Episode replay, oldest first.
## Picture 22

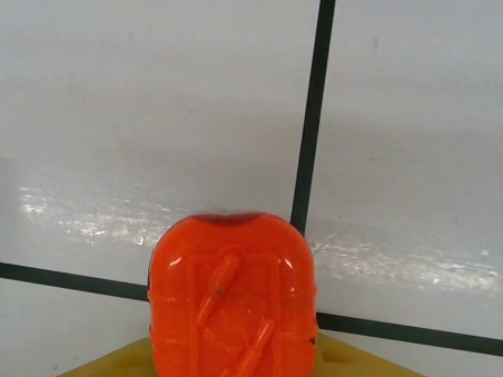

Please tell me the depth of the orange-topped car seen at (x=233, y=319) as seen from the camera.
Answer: 64 mm
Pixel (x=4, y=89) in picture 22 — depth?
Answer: 113 mm
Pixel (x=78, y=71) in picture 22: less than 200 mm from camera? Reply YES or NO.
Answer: YES
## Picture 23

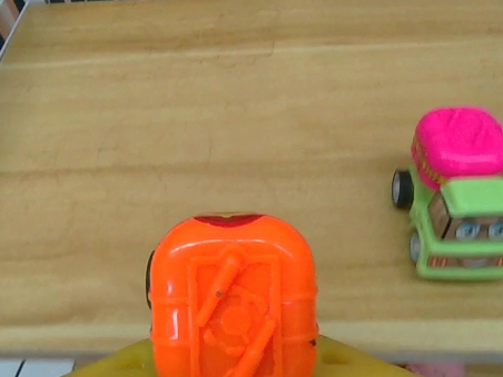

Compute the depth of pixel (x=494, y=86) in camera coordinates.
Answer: 201 mm
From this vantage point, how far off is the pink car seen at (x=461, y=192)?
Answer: 132 mm
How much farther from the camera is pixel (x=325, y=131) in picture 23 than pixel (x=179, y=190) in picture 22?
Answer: 76 mm
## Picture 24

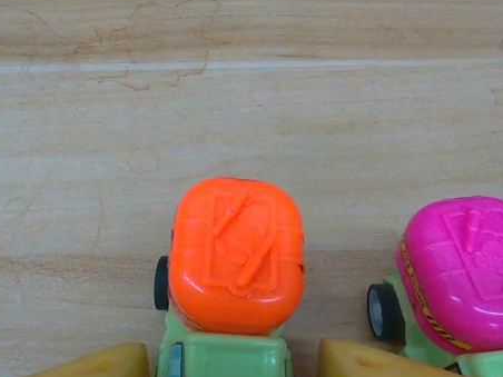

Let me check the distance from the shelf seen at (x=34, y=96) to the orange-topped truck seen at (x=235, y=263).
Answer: 103 mm
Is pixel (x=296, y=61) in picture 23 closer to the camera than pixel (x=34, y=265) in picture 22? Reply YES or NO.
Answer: NO
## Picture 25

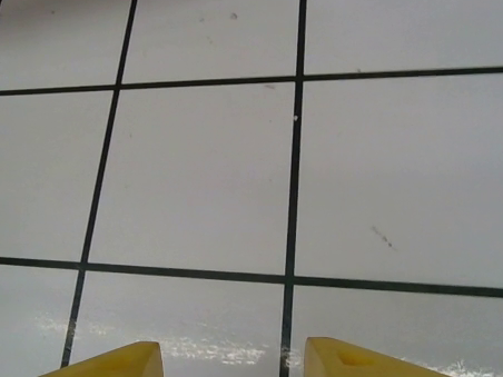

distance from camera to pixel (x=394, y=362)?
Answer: 77 mm
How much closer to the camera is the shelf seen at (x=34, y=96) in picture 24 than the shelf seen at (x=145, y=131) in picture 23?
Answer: 47 mm
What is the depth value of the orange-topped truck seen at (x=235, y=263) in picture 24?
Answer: 78 mm
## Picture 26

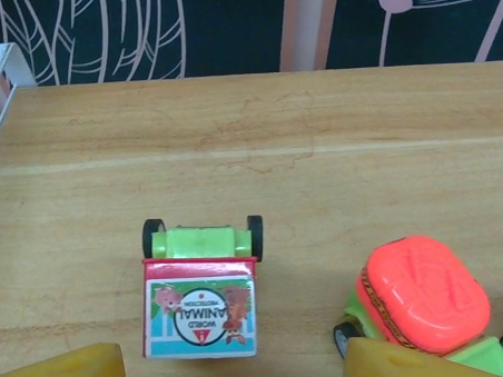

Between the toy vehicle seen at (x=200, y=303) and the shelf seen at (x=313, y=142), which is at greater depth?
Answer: The shelf
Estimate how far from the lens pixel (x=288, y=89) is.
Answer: 211 mm
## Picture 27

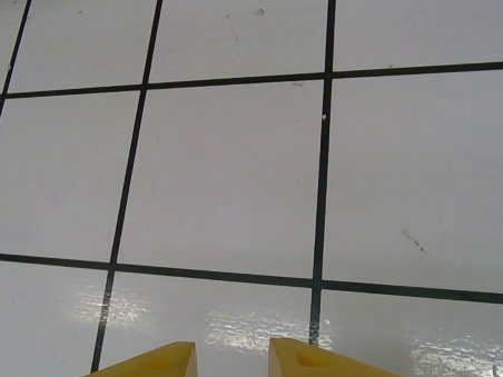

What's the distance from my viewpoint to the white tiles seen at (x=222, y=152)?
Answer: 218 mm
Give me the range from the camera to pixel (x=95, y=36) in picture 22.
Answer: 114 mm
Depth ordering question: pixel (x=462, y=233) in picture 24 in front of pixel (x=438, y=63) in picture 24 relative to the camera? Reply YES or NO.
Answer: YES
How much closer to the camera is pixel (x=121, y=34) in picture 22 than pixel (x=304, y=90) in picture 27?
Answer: 105 mm
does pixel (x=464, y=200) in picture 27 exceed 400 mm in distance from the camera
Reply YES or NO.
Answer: NO
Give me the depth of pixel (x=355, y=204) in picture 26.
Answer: 169 mm
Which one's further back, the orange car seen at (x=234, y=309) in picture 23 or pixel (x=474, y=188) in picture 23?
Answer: Pixel (x=474, y=188) in picture 23
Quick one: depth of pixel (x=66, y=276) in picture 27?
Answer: 218 mm
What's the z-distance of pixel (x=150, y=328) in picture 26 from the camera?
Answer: 97 mm
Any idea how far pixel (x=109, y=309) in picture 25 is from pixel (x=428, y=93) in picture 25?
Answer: 178 mm
